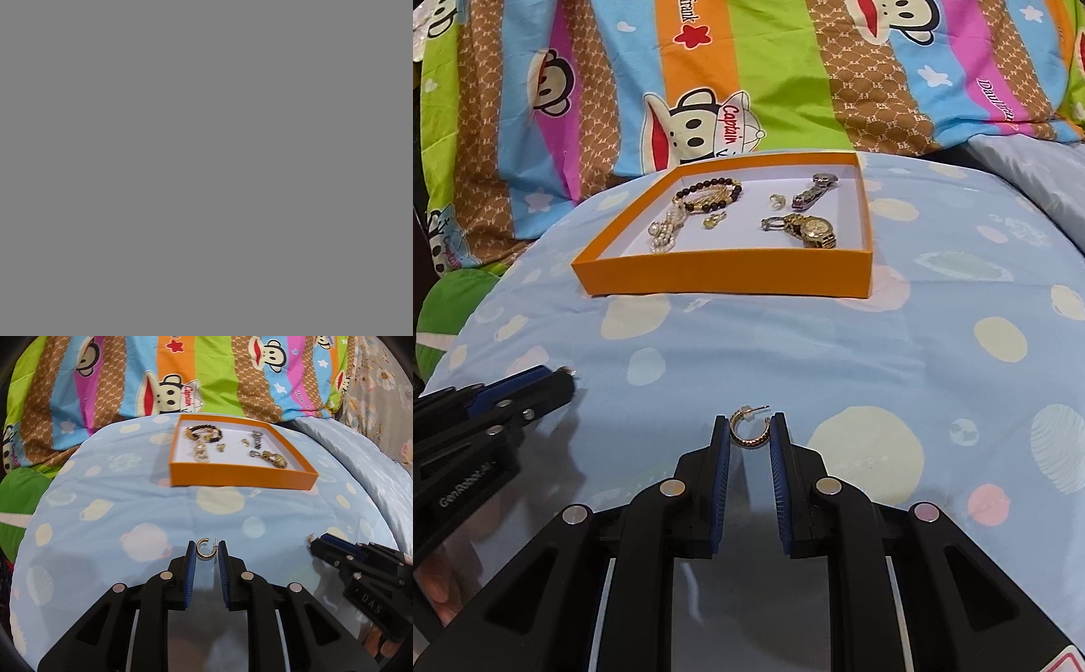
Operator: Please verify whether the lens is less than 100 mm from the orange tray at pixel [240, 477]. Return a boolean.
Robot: false
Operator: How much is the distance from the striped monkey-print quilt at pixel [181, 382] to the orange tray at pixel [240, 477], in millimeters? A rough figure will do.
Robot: 439
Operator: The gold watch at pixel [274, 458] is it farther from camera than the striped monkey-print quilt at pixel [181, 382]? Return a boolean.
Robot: false
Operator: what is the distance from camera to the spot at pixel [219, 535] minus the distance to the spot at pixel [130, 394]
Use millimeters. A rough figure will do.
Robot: -227
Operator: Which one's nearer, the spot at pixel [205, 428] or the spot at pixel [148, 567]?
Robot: spot at pixel [148, 567]
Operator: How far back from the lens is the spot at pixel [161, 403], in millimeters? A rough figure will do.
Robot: 394
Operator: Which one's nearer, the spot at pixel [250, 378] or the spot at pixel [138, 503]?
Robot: spot at pixel [138, 503]
